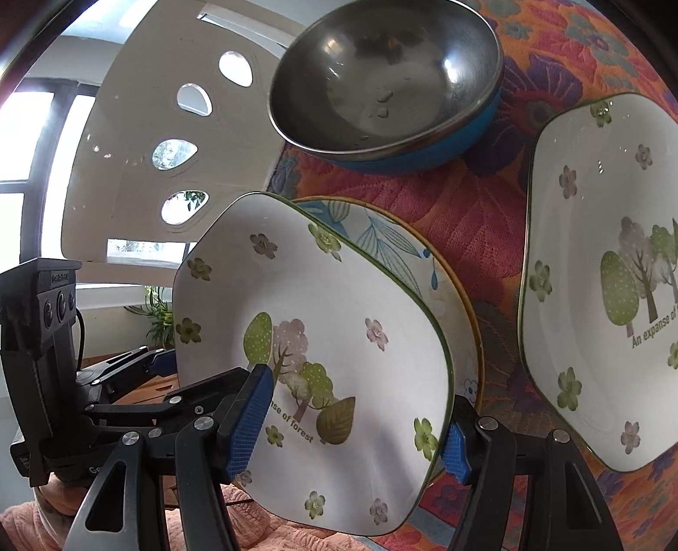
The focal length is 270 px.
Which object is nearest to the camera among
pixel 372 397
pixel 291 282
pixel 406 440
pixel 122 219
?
pixel 406 440

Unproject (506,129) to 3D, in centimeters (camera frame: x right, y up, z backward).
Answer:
(9.3, 8.5, -11.4)

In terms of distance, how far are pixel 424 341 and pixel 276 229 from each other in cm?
7.9

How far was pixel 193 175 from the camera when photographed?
0.791ft

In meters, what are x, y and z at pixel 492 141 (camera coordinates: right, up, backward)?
(0.084, 0.077, -0.118)

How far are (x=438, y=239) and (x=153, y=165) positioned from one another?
0.267 metres

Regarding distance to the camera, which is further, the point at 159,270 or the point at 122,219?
the point at 159,270

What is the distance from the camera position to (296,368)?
139 mm

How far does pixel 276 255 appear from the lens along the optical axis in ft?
0.425

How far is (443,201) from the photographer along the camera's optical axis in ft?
0.441

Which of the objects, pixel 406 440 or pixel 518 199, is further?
pixel 518 199

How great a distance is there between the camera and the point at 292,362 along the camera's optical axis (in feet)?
0.461

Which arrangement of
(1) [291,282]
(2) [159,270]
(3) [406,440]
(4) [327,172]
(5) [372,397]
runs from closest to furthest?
1. (3) [406,440]
2. (5) [372,397]
3. (1) [291,282]
4. (4) [327,172]
5. (2) [159,270]

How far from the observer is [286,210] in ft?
0.355

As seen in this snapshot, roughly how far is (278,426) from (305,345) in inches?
2.31

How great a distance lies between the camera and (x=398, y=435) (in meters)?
0.094

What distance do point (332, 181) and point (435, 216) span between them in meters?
0.071

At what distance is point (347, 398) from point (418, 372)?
4.9 centimetres

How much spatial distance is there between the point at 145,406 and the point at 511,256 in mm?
197

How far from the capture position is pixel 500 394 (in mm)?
117

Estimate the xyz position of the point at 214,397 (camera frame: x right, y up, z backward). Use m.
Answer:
(-0.063, -0.060, -0.116)

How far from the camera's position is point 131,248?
226 mm
